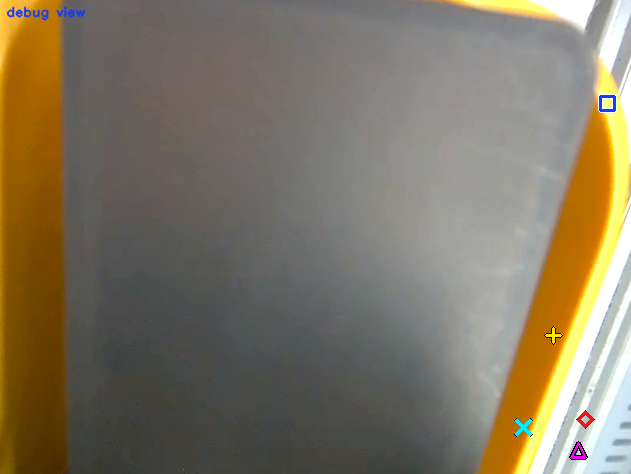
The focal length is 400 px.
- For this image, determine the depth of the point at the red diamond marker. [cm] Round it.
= 24
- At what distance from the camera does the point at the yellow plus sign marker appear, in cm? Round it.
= 12
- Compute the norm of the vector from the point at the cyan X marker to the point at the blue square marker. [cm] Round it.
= 9
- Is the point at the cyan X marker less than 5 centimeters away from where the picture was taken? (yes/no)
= No
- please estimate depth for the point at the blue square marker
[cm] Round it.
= 11
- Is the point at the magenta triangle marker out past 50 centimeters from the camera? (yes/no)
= No
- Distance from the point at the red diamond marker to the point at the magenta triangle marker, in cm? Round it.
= 2
